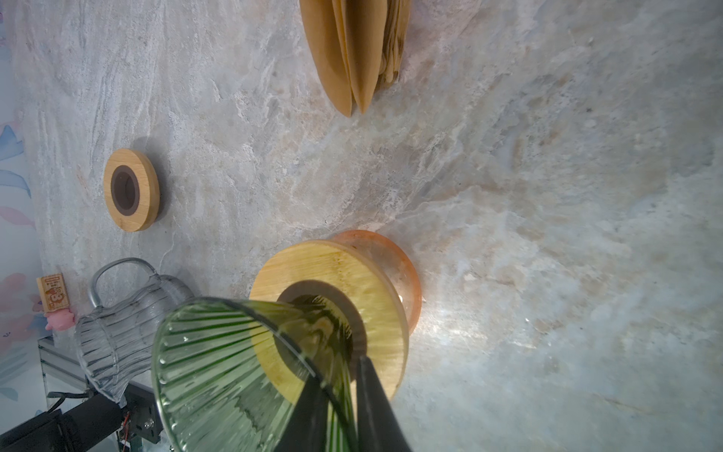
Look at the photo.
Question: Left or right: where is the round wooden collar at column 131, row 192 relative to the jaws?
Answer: Left

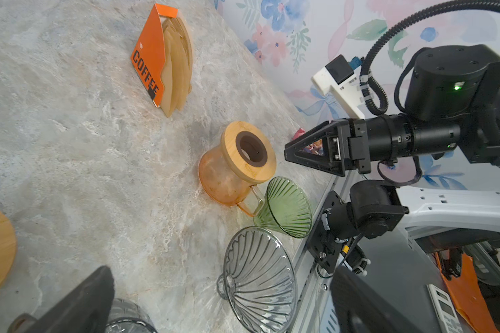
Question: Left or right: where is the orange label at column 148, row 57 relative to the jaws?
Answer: Left

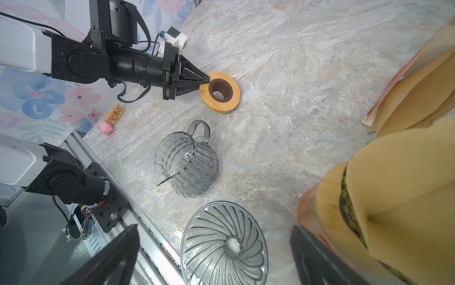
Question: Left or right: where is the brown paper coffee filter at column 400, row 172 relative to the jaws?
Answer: Right

